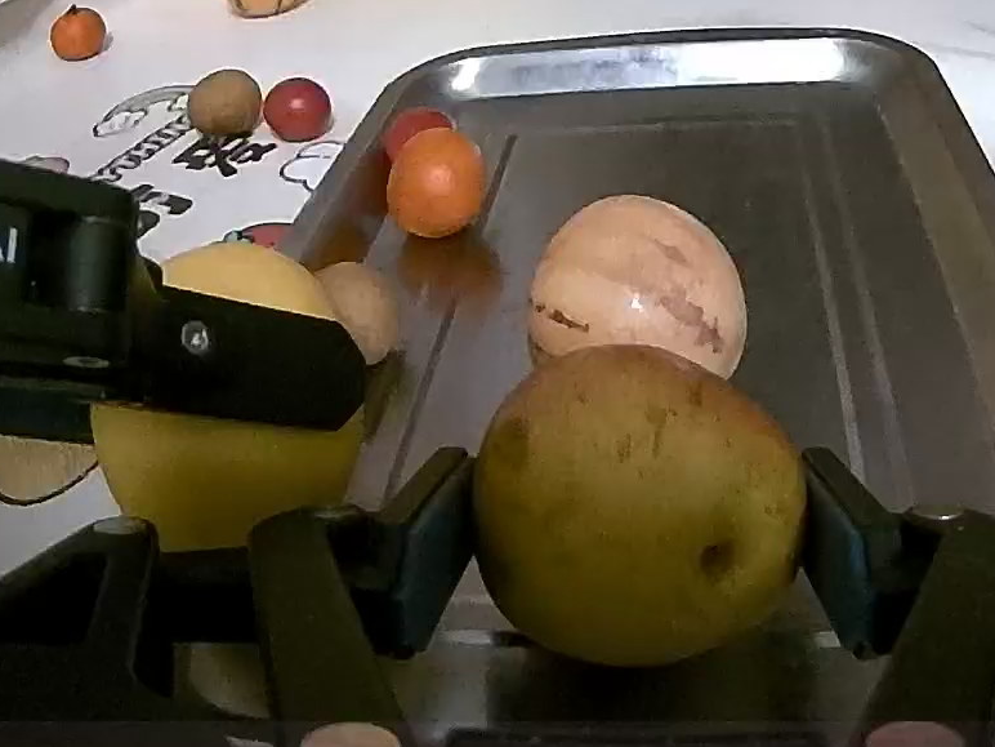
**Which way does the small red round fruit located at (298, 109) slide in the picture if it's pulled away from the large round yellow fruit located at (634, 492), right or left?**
left

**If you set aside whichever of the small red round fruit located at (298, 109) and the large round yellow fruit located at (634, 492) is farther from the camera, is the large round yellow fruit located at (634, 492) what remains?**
yes

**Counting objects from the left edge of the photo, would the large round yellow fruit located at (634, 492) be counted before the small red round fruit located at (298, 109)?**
no

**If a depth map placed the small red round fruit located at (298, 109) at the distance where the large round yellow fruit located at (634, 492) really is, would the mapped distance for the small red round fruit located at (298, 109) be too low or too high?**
too low

